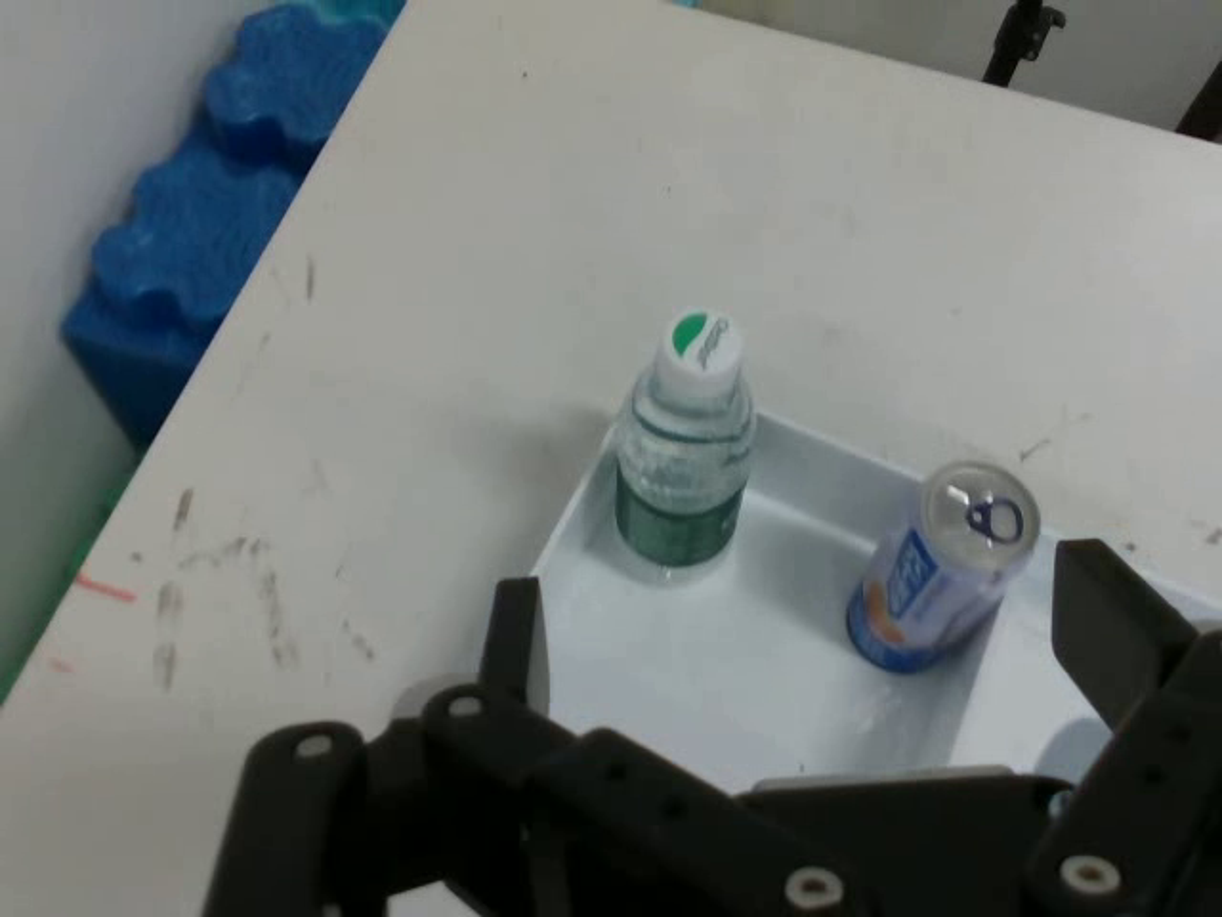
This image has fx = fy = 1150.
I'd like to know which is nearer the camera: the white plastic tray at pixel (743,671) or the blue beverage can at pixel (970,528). It looks like the blue beverage can is nearer.
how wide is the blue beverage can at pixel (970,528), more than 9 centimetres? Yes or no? no
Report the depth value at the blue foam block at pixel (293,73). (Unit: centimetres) Around 81.3 centimetres.
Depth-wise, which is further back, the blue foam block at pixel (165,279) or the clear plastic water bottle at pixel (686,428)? It's the blue foam block.
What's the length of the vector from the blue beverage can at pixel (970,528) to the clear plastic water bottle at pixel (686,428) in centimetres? Straight line: 12.1 centimetres.
